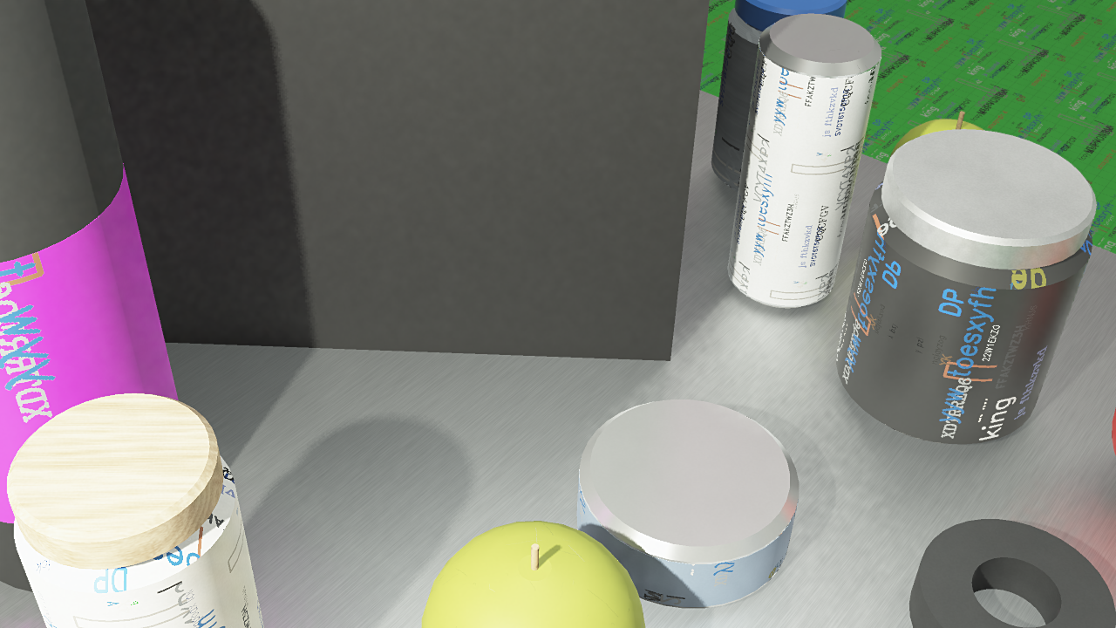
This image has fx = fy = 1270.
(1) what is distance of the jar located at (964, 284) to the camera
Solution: 49.3 centimetres.
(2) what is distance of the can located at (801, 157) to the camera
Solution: 56.2 centimetres.
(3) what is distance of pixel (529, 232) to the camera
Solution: 54.5 centimetres.
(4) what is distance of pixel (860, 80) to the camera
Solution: 54.1 centimetres.
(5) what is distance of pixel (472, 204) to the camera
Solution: 53.7 centimetres.
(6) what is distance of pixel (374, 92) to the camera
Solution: 50.3 centimetres.
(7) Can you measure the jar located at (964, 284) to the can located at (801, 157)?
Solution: 10.3 centimetres.
